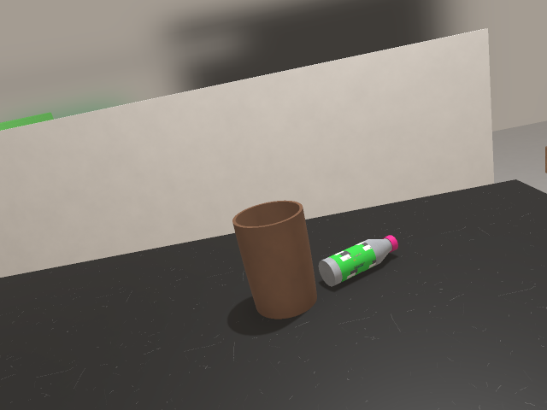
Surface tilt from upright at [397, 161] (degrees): 0
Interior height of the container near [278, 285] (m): 0.156
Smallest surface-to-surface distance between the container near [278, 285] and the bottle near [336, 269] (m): 0.024
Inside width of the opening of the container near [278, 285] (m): 0.106
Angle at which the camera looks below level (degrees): 18
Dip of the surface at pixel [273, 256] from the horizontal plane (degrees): 89
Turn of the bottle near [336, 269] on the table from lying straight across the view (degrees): 29
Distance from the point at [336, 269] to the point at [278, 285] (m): 0.121
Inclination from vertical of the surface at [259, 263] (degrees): 1
